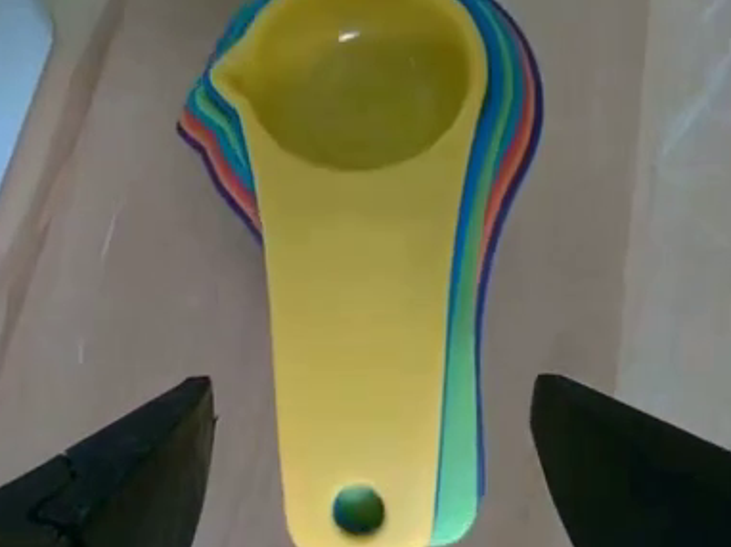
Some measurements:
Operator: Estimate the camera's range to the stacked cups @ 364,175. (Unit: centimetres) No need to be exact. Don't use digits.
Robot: Thirteen centimetres
